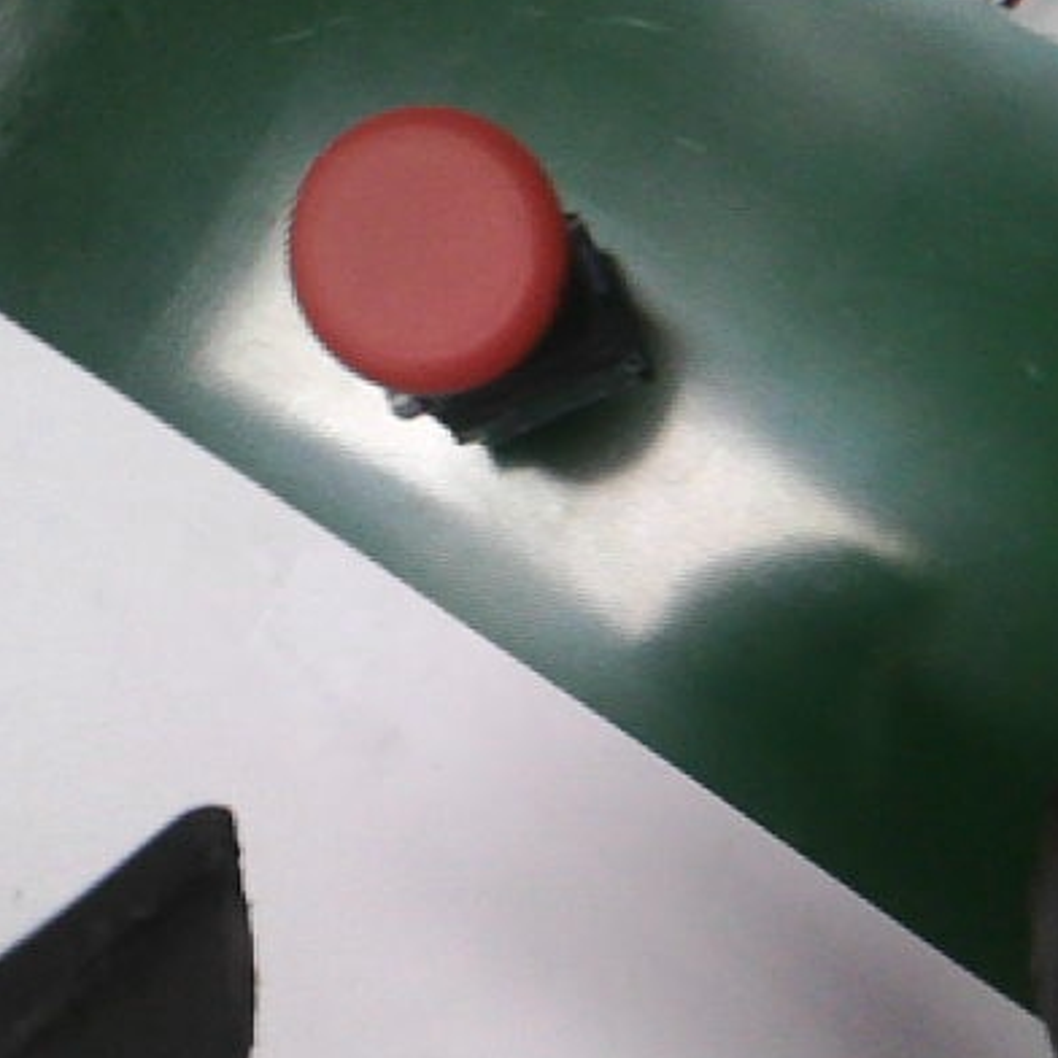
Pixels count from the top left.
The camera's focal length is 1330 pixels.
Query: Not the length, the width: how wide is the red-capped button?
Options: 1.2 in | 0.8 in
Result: 1.2 in
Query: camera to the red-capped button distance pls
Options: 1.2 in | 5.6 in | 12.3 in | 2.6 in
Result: 5.6 in
